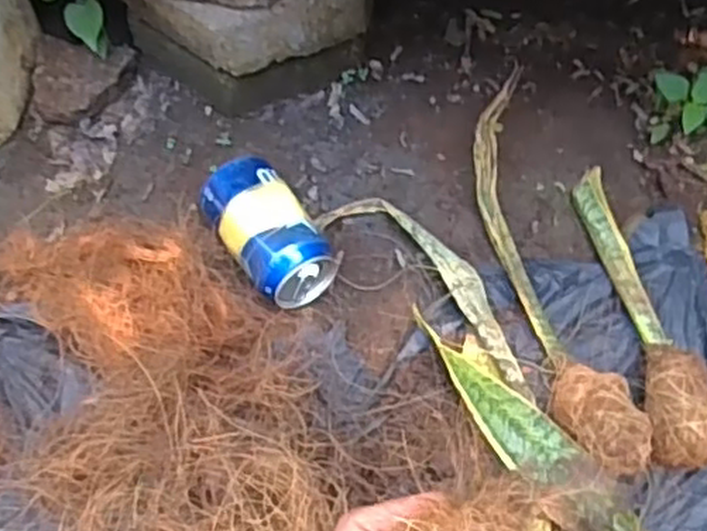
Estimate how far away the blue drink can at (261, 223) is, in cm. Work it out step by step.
Edge pixels: (221, 164), (316, 299)
Physical size ≈ 12.7 cm
Apparent size = sqrt((316 - 221)^2 + (299 - 164)^2) = 165 px
Focal length ≈ 800 px
Distance from the camera = focal length * physical size / apparent size = 800 * 12.7 / 165 = 61.6 cm
